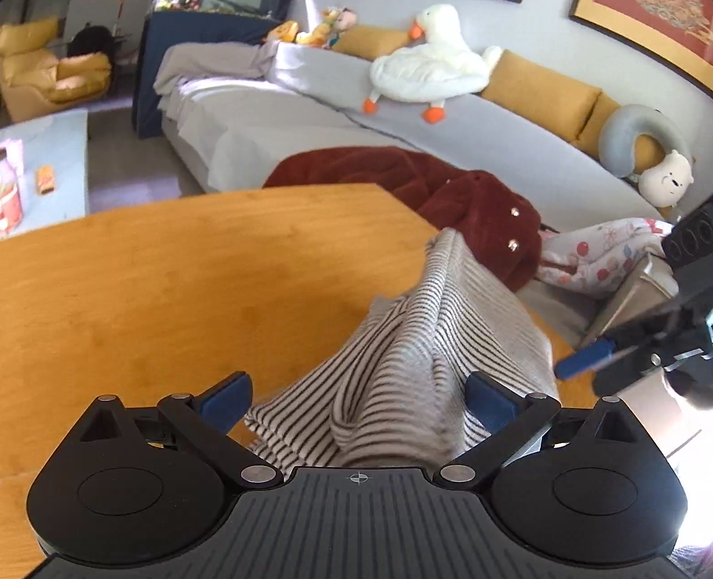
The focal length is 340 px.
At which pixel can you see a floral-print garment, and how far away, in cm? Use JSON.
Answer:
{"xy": [601, 253], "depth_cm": 51.6}

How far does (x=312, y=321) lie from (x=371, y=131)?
1.082 meters

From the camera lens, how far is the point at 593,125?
2.713ft

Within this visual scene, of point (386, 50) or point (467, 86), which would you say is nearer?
point (467, 86)

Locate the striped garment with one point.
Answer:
[415, 357]

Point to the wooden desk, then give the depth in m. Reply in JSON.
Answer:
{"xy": [176, 289], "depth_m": 0.246}

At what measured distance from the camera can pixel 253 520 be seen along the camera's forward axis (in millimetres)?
46

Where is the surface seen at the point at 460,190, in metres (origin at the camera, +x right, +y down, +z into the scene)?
(0.186, -0.178, 0.569)

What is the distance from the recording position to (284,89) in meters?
1.608

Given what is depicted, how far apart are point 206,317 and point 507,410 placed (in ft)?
0.694

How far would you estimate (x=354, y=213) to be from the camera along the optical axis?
1.412 ft

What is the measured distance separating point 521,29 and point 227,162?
124.2cm

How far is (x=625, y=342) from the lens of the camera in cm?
20.9

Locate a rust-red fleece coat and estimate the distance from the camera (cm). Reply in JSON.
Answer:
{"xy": [447, 185], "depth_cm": 59.7}

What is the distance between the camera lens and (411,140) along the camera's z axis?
1175mm

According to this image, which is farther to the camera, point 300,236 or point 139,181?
point 139,181

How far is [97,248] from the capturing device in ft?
0.816

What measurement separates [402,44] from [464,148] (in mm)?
713

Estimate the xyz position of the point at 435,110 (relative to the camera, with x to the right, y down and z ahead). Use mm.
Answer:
(281, -640, 1073)

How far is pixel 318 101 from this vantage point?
4.885 ft

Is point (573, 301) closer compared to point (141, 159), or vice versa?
point (573, 301)

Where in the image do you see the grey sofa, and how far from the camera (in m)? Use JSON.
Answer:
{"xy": [447, 127], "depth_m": 1.079}
